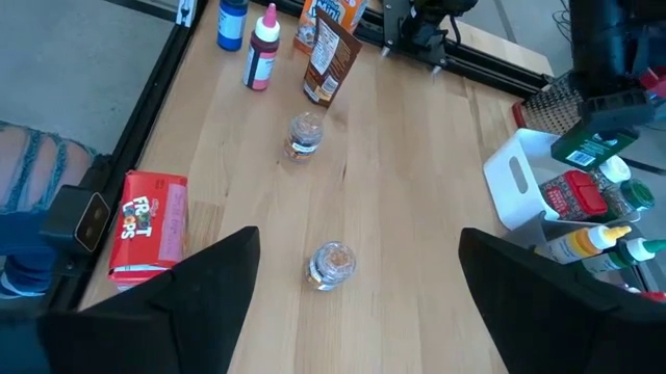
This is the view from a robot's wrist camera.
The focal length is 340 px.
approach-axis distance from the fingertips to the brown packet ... 36.6 centimeters
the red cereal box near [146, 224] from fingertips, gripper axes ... 12.9 centimeters left, 4.4 centimeters down, 9.7 centimeters forward
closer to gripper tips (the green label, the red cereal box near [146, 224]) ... the red cereal box
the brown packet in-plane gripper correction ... 0.9 centimeters left, 5.7 centimeters up
